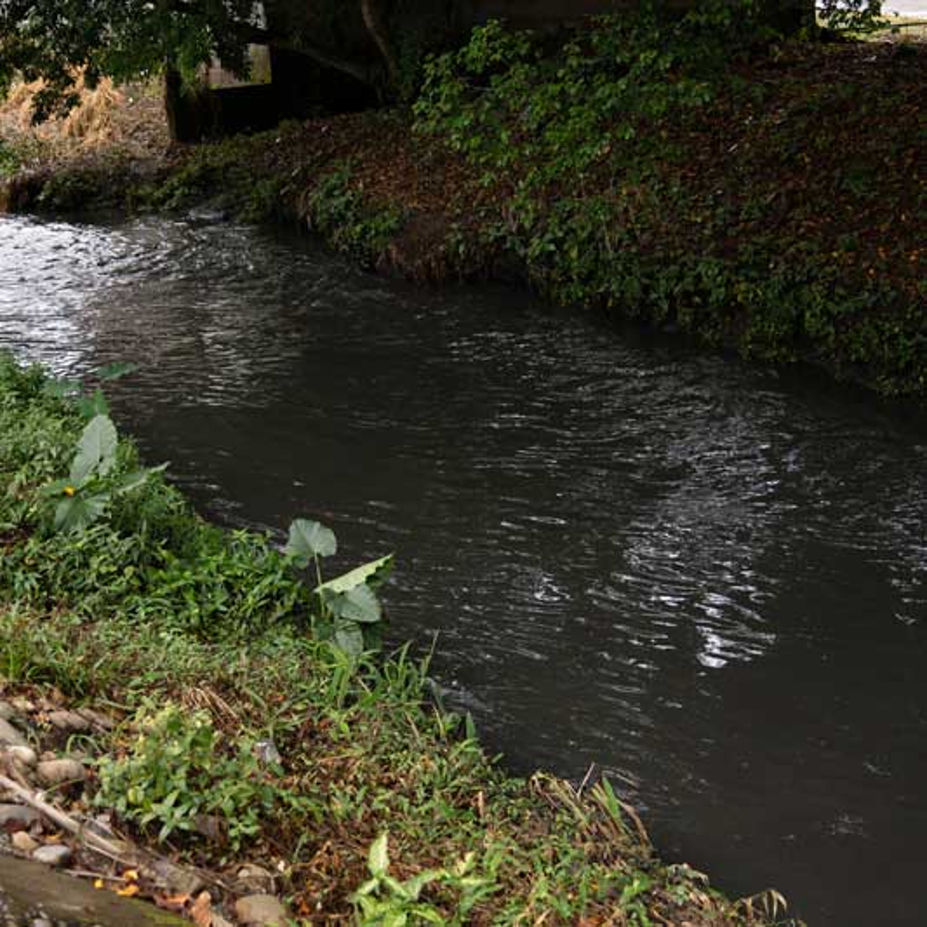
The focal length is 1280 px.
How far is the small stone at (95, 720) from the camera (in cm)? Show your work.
Endpoints: (77, 710), (113, 728)
Actual size ≈ 12.9 cm
Size in the image = sqrt((113 - 77)^2 + (728 - 710)^2) = 40 px
Distance = focal length * actual size / size in the image = 1280 * 12.9 / 40 = 412.8 cm
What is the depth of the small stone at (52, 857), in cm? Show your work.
Endpoints: (32, 852), (72, 857)
Actual size ≈ 10.7 cm
Size in the image = sqrt((72 - 32)^2 + (857 - 852)^2) = 40 px
Distance = focal length * actual size / size in the image = 1280 * 10.7 / 40 = 342.4 cm
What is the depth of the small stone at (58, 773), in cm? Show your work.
Endpoints: (36, 774), (86, 769)
Actual size ≈ 14.7 cm
Size in the image = sqrt((86 - 36)^2 + (774 - 769)^2) = 50 px
Distance = focal length * actual size / size in the image = 1280 * 14.7 / 50 = 376.3 cm
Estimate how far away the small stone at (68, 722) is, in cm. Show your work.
Endpoints: (47, 718), (89, 724)
Actual size ≈ 13.6 cm
Size in the image = sqrt((89 - 47)^2 + (724 - 718)^2) = 42 px
Distance = focal length * actual size / size in the image = 1280 * 13.6 / 42 = 414.5 cm
